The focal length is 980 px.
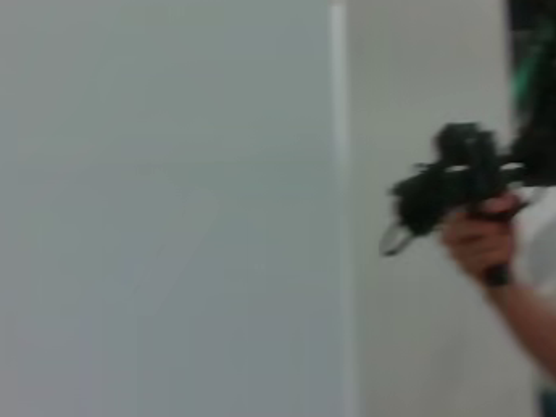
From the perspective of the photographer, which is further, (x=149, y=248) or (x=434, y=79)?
(x=434, y=79)

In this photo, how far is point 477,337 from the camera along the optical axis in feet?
5.801

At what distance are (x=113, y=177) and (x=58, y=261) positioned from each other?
0.296 ft

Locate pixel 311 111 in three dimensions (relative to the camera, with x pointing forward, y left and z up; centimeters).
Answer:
(87.8, -3.0, 8.7)

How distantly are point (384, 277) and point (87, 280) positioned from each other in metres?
0.990

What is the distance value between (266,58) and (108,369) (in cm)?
31.2

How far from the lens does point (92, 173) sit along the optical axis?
2.895 ft

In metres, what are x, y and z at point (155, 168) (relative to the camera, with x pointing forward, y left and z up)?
(0.880, 0.111, 0.036)

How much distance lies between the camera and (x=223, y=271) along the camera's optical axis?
86.6cm

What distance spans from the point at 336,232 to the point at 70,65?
0.290 m

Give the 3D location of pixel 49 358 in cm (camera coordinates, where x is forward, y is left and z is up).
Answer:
(86.3, 20.3, -13.3)

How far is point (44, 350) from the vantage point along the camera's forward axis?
0.864 m

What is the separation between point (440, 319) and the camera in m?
1.774

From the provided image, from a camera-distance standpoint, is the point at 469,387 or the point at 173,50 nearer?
the point at 173,50

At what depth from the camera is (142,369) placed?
2.815 feet

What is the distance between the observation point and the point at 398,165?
71.70 inches

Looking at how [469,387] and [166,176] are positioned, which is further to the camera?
[469,387]

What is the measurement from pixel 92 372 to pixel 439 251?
104.0 centimetres

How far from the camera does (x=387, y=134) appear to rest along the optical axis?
6.011ft

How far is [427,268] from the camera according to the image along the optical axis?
1790mm

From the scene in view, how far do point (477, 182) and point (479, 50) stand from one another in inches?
33.67
